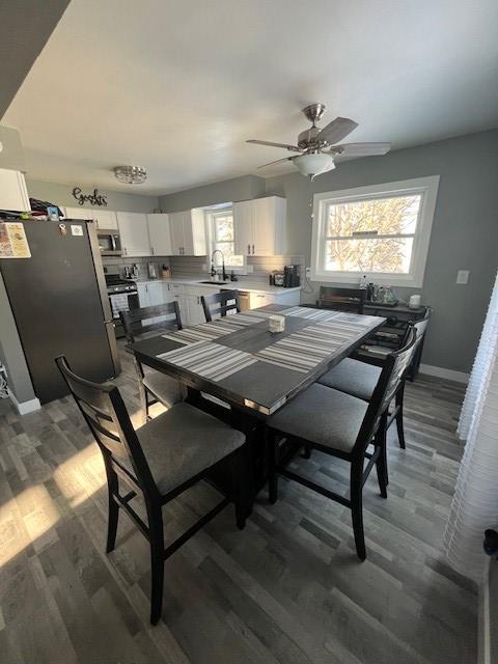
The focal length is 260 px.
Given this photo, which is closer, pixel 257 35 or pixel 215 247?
pixel 257 35

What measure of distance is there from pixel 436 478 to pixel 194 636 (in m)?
1.57

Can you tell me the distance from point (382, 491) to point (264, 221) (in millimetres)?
3351

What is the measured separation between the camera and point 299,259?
12.5 ft

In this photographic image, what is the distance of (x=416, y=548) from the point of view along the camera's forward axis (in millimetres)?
1302

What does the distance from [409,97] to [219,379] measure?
2.32 m

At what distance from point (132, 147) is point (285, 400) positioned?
2.94 metres

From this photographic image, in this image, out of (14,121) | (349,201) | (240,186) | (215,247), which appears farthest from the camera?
(215,247)

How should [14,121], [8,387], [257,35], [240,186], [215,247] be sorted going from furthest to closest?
[215,247] → [240,186] → [8,387] → [14,121] → [257,35]

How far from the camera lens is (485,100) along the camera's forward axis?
1863mm

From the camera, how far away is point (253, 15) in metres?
1.18

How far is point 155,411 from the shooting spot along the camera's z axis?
2.39 m

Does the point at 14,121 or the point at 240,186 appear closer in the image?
the point at 14,121

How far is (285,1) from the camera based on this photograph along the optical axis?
1.11m

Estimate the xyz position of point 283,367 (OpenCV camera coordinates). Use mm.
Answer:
(168, 173, 1276)

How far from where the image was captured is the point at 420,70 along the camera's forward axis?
155 cm

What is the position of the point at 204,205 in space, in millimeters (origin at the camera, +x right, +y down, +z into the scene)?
(-747, -2135, 4473)

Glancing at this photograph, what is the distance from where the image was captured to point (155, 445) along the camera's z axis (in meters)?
1.17

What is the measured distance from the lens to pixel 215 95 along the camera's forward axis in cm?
179

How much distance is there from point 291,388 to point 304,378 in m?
0.11

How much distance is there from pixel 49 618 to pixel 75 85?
2.74 metres

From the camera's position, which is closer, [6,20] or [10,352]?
[6,20]

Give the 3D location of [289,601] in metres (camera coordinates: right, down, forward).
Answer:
(0.17, 1.13, 1.11)
